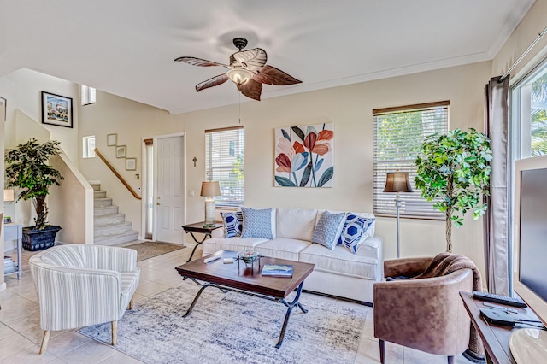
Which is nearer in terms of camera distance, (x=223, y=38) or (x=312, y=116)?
(x=223, y=38)

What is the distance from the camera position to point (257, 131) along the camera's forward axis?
454 centimetres

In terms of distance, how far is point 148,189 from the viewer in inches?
233

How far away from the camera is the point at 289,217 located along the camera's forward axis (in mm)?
3898

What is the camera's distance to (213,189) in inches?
173

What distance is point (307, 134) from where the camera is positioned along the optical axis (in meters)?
4.08

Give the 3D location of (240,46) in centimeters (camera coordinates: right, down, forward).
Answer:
(-34, -139, 277)

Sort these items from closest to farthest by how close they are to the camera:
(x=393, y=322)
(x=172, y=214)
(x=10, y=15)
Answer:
1. (x=393, y=322)
2. (x=10, y=15)
3. (x=172, y=214)

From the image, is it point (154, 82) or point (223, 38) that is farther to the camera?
point (154, 82)

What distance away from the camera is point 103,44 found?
112 inches

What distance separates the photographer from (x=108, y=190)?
21.2ft

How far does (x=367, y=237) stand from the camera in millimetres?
3373

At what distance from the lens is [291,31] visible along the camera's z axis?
2594mm

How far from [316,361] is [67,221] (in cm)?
523

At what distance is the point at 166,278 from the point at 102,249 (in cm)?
119

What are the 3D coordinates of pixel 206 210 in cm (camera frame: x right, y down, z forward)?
(-113, 48, 454)

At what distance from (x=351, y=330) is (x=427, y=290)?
0.91 metres

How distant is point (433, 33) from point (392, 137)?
1257 mm

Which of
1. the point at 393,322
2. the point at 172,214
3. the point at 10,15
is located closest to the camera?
the point at 393,322

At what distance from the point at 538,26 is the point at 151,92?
4631 mm

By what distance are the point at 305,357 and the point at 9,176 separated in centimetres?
576

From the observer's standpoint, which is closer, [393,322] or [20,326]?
[393,322]

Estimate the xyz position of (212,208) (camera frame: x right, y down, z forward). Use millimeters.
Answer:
(-1033, 455, 4559)
